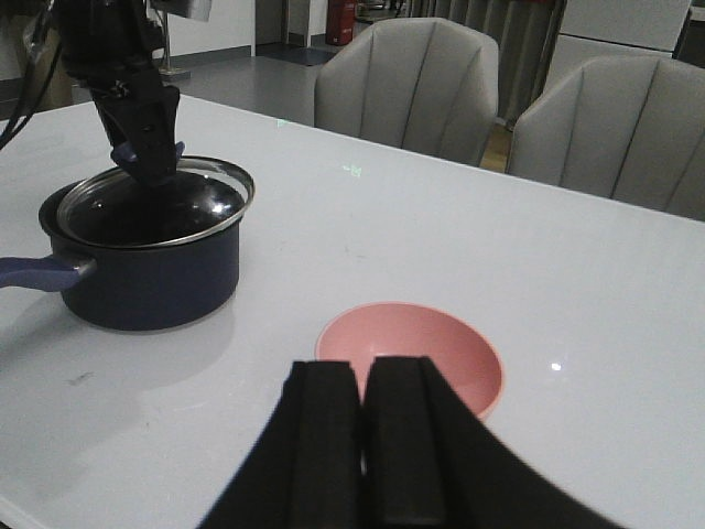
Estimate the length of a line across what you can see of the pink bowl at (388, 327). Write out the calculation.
Real size ~ 13.4 cm
Edge pixels: (320, 336), (503, 372)
Size in pixels = sqrt((503 - 320)**2 + (372 - 336)**2) = 187 px
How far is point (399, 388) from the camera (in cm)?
10.0
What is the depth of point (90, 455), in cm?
36.0
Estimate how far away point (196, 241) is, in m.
0.444
